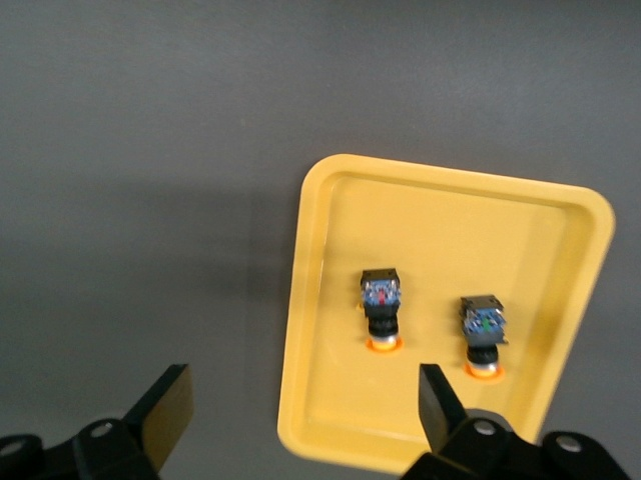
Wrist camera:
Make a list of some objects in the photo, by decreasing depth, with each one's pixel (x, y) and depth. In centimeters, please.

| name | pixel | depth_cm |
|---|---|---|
| yellow plastic tray | [541, 248] | 35.9 |
| small black electronic component | [381, 292] | 35.7 |
| small black electronic component | [483, 321] | 35.6 |

